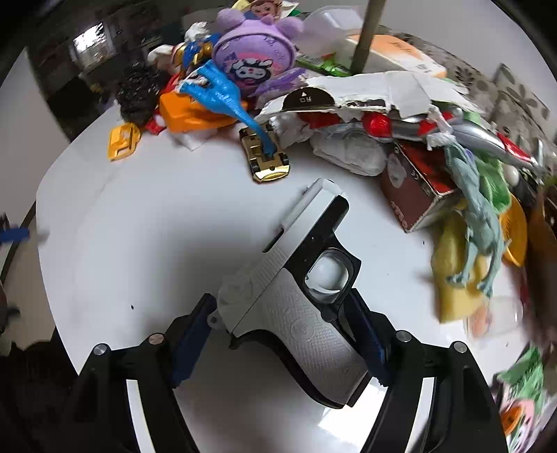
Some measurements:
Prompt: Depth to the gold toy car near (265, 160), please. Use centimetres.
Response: 18.1

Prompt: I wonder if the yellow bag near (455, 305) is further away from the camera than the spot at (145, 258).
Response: Nope

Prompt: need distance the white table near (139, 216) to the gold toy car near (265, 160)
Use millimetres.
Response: 135

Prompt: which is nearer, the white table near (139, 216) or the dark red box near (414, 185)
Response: dark red box

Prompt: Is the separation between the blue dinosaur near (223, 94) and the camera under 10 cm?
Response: Nope

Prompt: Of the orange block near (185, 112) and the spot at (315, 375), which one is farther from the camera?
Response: orange block near (185, 112)

